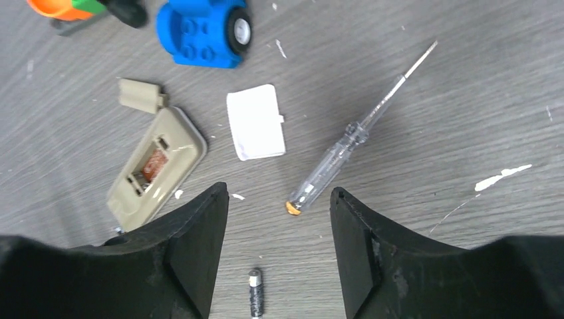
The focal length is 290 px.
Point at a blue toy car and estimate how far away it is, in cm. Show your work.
Position in the image: (202, 27)
Opposite edges: (157, 34), (250, 34)
Span in the image = 250 - 157 = 93 px
Real span ≈ 6.3 cm
Depth = focal length · real span / span in the image = 290 · 6.3 / 93 = 19.6 cm
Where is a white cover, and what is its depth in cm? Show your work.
Position in the image: (256, 130)
Opposite edges: (250, 88), (263, 157)
Span in the image = √((263 - 250)² + (157 - 88)²) = 70 px
Real span ≈ 4.9 cm
Depth = focal length · real span / span in the image = 290 · 4.9 / 70 = 20.3 cm
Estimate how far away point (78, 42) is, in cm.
27.6
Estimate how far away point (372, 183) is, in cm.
17.9
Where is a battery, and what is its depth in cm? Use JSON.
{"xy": [256, 301], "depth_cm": 22.7}
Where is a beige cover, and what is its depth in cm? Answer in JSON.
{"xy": [141, 95], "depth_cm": 24.2}
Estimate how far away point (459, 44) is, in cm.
14.7
